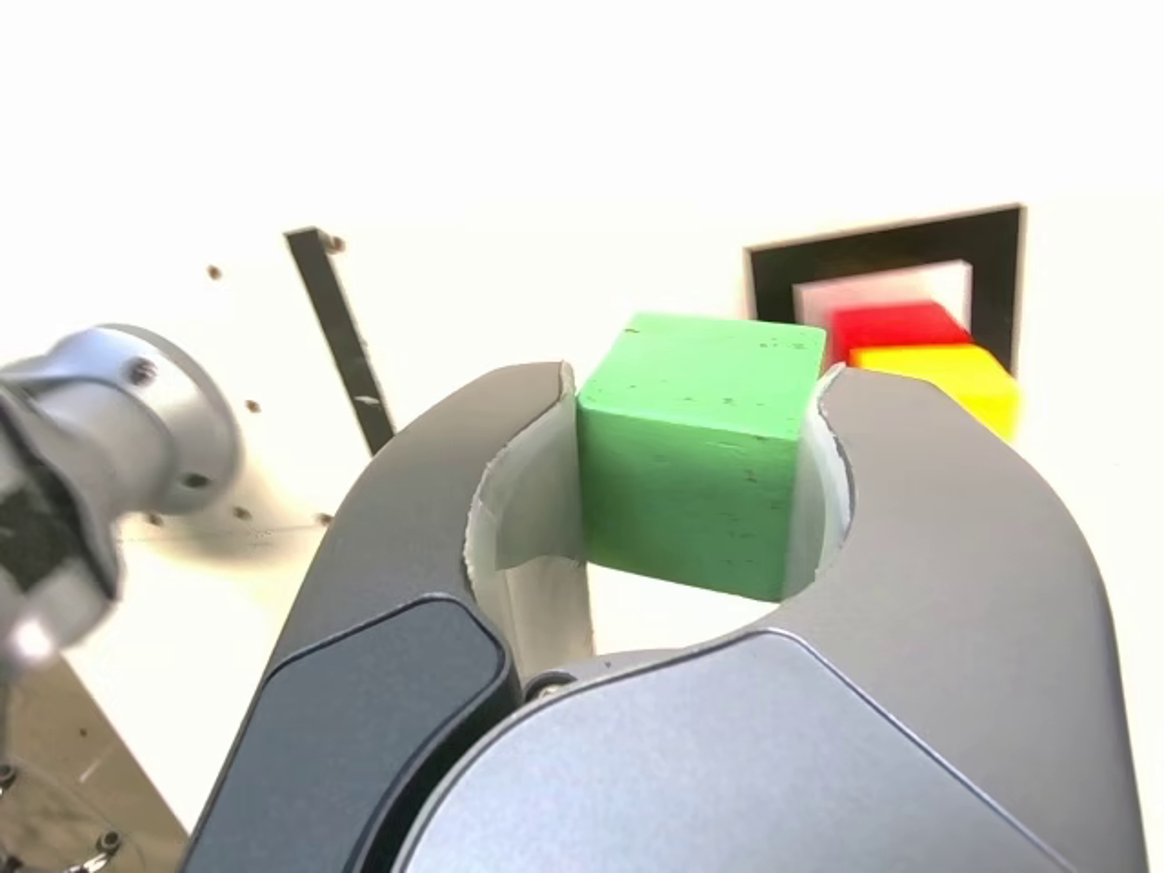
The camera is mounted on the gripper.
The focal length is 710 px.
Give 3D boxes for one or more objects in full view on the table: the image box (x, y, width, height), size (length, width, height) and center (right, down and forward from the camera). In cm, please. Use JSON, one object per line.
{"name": "red block", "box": [829, 302, 144, 64], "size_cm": [4.7, 1.2, 2.9], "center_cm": [11.5, -4.1, 26.5]}

